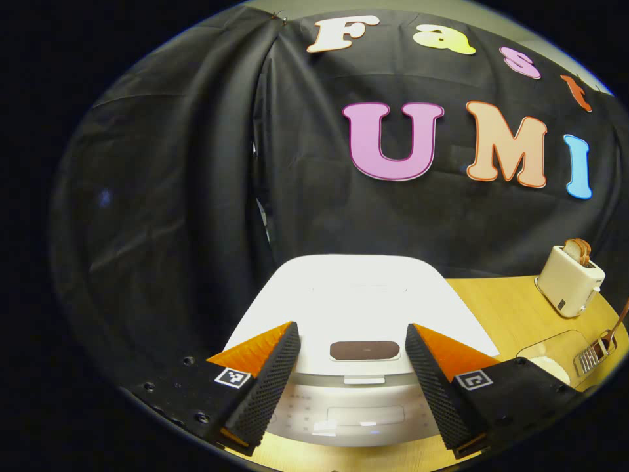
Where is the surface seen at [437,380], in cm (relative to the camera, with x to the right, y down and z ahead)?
(5.3, 7.9, 6.4)

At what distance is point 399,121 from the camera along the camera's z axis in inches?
20.27

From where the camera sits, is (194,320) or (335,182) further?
(335,182)

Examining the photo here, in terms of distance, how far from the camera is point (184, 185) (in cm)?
44.7

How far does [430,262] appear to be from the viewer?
0.647 meters

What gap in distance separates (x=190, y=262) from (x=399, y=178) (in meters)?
0.665

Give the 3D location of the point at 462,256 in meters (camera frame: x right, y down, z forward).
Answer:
(0.509, 0.081, 0.592)

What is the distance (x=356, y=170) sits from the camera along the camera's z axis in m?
0.623

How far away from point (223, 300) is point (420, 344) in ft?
2.116

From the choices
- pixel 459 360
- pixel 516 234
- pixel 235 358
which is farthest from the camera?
pixel 516 234

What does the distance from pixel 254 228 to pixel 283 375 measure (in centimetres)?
64.3

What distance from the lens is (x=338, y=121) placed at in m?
0.585

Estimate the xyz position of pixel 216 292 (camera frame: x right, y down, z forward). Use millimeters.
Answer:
(-314, 194, 587)

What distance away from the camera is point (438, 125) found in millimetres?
467

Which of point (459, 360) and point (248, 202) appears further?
point (248, 202)

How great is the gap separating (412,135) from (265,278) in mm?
761

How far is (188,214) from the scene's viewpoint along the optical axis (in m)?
0.476

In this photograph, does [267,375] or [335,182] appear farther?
[335,182]

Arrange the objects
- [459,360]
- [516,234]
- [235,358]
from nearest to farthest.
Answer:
[459,360], [235,358], [516,234]

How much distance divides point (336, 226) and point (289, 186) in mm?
222

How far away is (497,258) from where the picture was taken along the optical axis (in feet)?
1.758

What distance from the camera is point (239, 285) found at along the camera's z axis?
0.659 metres

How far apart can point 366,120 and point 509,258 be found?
75.3 cm
